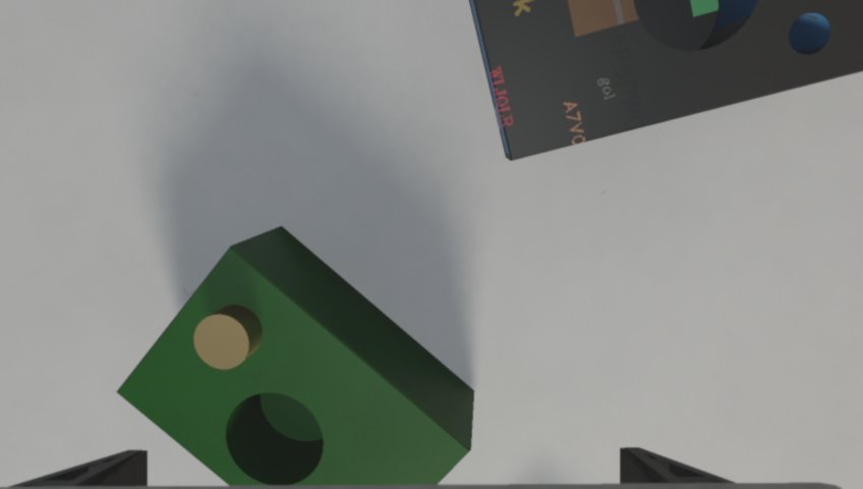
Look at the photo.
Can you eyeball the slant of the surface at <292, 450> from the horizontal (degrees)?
90 deg.
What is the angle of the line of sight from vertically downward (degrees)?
11 deg.
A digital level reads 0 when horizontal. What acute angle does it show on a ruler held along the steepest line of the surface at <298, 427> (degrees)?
0 deg.
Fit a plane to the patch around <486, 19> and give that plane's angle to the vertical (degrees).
90 deg.
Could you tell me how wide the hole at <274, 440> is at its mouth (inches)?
1.1 in.
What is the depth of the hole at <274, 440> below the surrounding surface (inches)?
1.0 in.
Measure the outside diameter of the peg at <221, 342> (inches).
0.6 in.
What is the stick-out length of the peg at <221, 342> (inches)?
0.4 in.
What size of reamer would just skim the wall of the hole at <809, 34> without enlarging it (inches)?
0.3 in.
